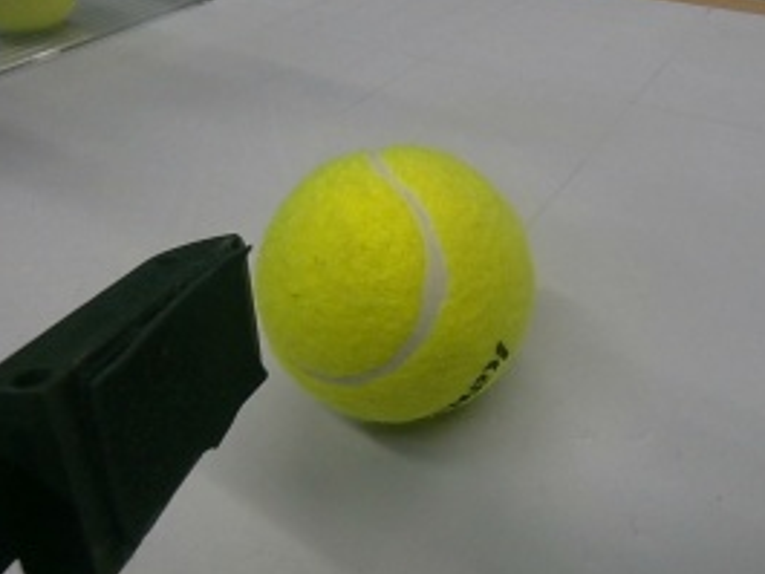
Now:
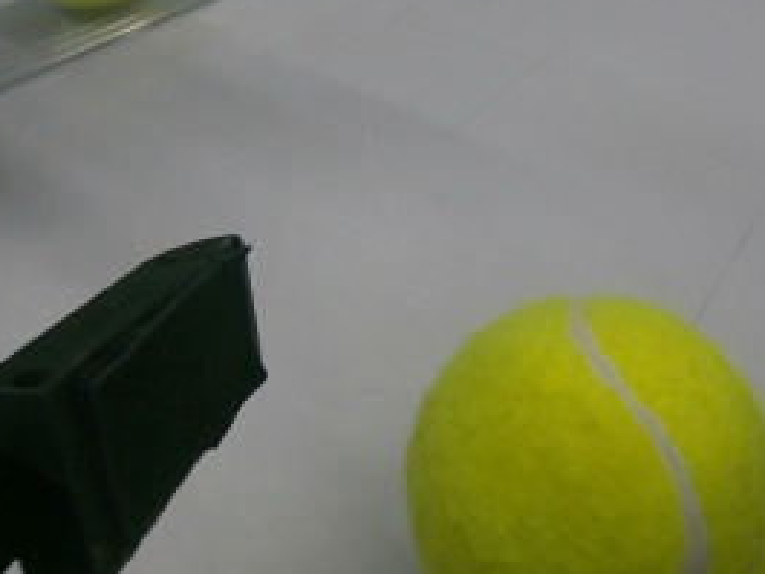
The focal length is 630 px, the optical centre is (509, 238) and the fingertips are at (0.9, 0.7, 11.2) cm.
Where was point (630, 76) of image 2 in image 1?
[500, 65]
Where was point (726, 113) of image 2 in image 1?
[576, 87]
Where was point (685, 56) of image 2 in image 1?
[548, 49]
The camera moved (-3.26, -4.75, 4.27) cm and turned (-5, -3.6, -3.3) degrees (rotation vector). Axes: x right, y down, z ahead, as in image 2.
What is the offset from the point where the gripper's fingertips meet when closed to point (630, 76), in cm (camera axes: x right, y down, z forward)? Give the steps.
In image 1: (500, 65)
Lens distortion: small
Corrected for the turn = (500, 65) rotated by (5, 3.6, 3.3) degrees = (552, 5)
Parallax in x = 552 - 630 = -78 px
Pixels from centre = 552 - 509 = 43 px
Depth = (focal length * move right - pixels from centre * move ahead) / parallax = (630 * (-3.26) - 43 * 4.27) / (-78) = (-2053.8 - 183.61) / (-78) = -2237.41 / (-78) = 28.7 cm
Right of the camera = (x - centre x) * depth / focal length = (630 - 509) * 28.7 / 630 = 5.5 cm
Down from the camera = (y - centre y) * depth / focal length = (76 - 238) * 28.7 / 630 = -7.4 cm
Offset = (right, down, depth) - fingertips = (5.5, -7.4, 28.7) - (0.9, 0.7, 11.2) = (4.6, -8.1, 17.5) cm
Is that point where the fingertips would close? no
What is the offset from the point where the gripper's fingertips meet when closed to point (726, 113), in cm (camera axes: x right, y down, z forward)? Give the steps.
In image 1: (576, 87)
Lens distortion: small
Corrected for the turn = (576, 87) rotated by (5, 3.6, 3.3) degrees = (629, 31)
Parallax in x = 629 - 726 = -97 px
Pixels from centre = 629 - 509 = 120 px
Depth = (focal length * move right - pixels from centre * move ahead) / parallax = (630 * (-3.26) - 120 * 4.27) / (-97) = (-2053.8 - 512.4) / (-97) = -2566.2 / (-97) = 26.5 cm
Right of the camera = (x - centre x) * depth / focal length = (726 - 509) * 26.5 / 630 = 9.1 cm
Down from the camera = (y - centre y) * depth / focal length = (113 - 238) * 26.5 / 630 = -5.3 cm
Offset = (right, down, depth) - fingertips = (9.1, -5.3, 26.5) - (0.9, 0.7, 11.2) = (8.2, -6.0, 15.3) cm
Is that point where the fingertips would close? no
